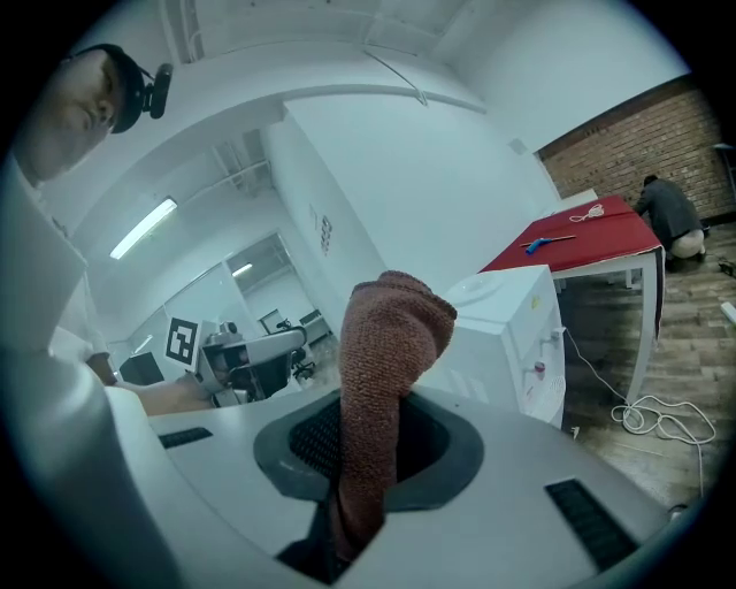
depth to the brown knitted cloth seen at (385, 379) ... 7 centimeters
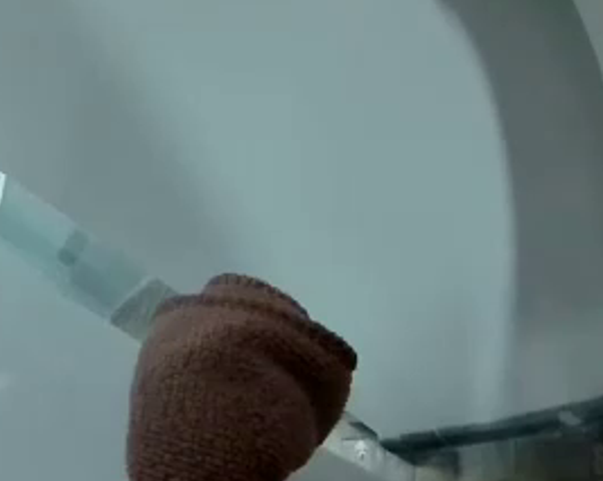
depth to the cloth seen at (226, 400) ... 7 centimeters
